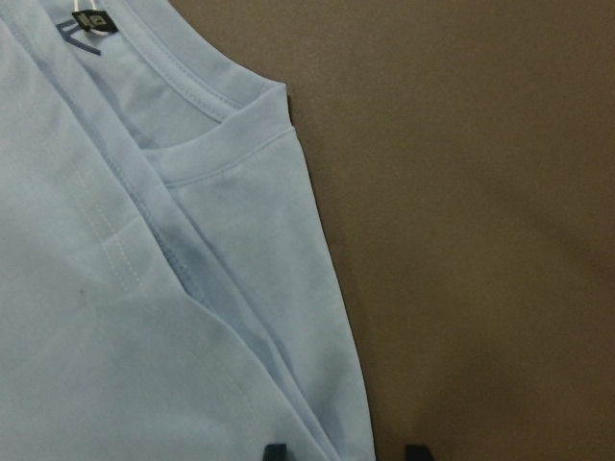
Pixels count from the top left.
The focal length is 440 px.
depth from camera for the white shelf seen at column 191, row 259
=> not in frame
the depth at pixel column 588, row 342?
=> 145 mm
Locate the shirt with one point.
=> column 144, row 335
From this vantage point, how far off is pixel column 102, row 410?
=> 172 mm
